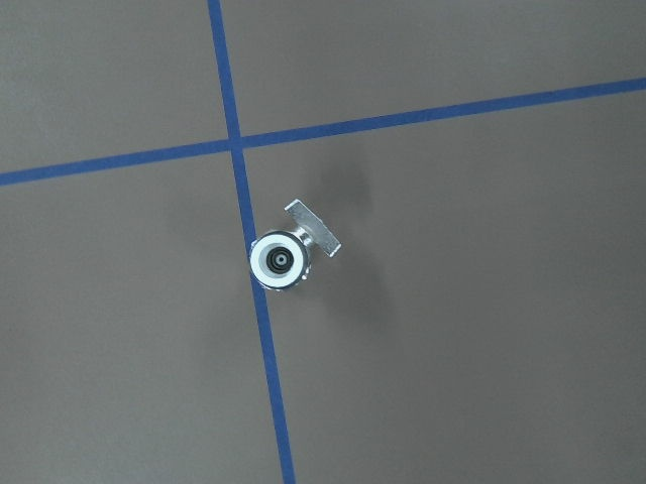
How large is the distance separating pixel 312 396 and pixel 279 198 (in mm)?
168

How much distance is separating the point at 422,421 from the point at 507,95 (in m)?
0.283

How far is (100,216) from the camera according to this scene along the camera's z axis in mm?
388

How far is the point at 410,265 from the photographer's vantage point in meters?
0.392

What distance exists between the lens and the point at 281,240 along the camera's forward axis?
300mm

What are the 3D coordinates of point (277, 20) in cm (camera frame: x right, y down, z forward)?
(-3.8, -18.6, 39.0)

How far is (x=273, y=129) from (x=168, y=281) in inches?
6.05

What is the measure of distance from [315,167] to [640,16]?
0.306 m

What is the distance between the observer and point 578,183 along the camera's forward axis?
395mm

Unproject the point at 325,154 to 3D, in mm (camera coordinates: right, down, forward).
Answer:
(2, -74, 391)

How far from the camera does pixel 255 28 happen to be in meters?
0.390

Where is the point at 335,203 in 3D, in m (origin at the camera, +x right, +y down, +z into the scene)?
(0.010, -0.034, 0.391)

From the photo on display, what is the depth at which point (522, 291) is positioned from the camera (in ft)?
1.291

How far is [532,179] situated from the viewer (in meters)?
0.394

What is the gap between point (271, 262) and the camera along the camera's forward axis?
308 millimetres

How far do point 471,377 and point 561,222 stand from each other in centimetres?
15.1

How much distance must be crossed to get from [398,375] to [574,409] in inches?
6.00

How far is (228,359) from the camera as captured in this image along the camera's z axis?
1.277 ft
